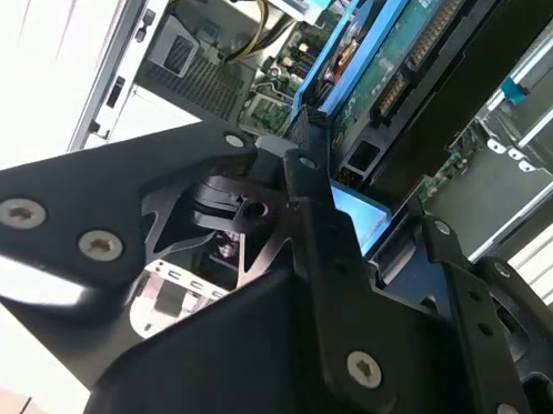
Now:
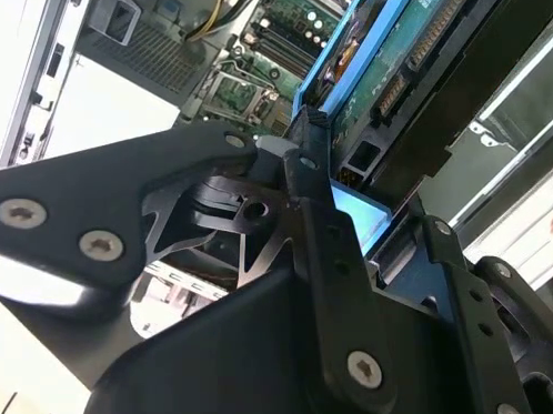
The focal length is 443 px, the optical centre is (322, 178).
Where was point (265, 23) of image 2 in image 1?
[304, 48]
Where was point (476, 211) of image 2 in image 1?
[512, 233]
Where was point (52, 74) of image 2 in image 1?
[111, 105]
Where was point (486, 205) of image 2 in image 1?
[523, 228]
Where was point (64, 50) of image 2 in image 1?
[125, 82]
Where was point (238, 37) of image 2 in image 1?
[274, 59]
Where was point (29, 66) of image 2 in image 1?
[90, 98]
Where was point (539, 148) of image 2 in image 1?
out of view
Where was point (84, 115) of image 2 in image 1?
hidden
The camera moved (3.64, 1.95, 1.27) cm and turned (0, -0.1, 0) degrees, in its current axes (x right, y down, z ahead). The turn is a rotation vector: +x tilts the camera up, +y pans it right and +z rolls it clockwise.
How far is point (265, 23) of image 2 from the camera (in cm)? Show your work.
Same point in image 1: (304, 48)
Lens distortion: small
With the camera's turn undone = (304, 48) rotated by (0, 0.1, 0) degrees = (305, 48)
Parallax in x = 305 - 265 = 40 px
Pixels from centre = 305 - 322 = -17 px
Depth = (focal length · move right - pixels from centre · move ahead) / parallax = (443 · 3.64 - (-17) · 1.27) / 40 = (1612.52 - (-21.59)) / 40 = 1634.11 / 40 = 40.9 cm
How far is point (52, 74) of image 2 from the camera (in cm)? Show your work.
Same point in image 1: (111, 105)
Lens distortion: small
With the camera's turn undone = (111, 105) rotated by (0, 0.1, 0) degrees = (112, 105)
Parallax in x = 112 - 52 = 60 px
Pixels from centre = 112 - 322 = -210 px
Depth = (focal length · move right - pixels from centre · move ahead) / parallax = (443 · 3.64 - (-210) · 1.27) / 60 = (1612.52 - (-266.7)) / 60 = 1879.22 / 60 = 31.3 cm
